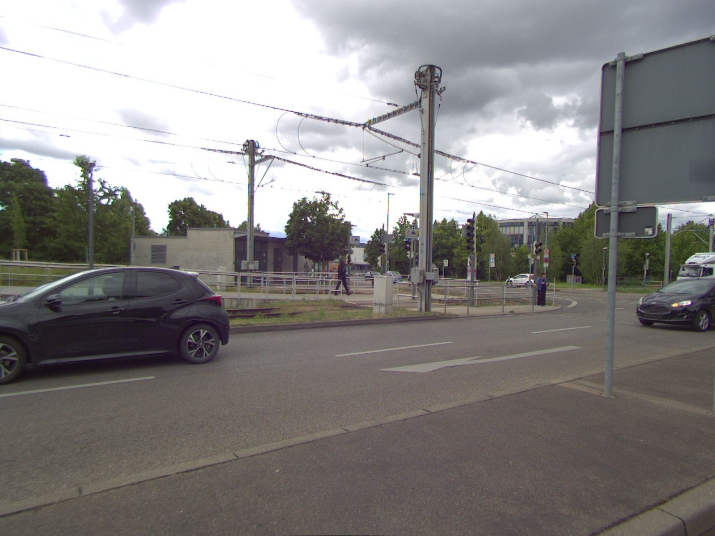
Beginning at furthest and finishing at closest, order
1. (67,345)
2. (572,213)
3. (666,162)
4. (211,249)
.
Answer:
(572,213) > (211,249) > (67,345) > (666,162)

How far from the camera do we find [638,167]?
4980 mm

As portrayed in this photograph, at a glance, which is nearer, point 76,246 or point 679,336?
point 679,336

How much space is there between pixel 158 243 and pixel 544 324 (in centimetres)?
2770

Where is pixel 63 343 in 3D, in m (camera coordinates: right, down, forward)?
(-3.96, 0.97, 5.77)

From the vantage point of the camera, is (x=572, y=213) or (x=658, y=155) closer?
(x=658, y=155)

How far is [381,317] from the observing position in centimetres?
1270

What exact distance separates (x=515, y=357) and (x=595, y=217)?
10.1 feet

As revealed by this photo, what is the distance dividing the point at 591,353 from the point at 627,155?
14.0ft

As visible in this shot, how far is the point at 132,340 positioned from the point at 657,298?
546 inches

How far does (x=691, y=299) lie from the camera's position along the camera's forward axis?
12.7 meters

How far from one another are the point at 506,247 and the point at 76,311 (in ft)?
220

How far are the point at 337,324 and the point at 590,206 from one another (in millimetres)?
7028

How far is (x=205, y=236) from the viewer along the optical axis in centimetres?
3059

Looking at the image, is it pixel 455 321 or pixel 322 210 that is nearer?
pixel 455 321

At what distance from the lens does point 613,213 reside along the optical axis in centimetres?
513

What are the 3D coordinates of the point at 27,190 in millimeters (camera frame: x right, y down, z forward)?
(-26489, -5996, 34364)

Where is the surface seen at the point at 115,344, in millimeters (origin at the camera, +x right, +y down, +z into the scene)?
(-3425, 1038, 6092)

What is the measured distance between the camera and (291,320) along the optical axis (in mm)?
11005

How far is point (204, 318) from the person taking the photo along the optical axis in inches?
271

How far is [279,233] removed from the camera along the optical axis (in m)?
36.2

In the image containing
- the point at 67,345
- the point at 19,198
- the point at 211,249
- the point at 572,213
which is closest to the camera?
the point at 67,345

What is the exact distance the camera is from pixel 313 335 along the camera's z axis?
953 centimetres
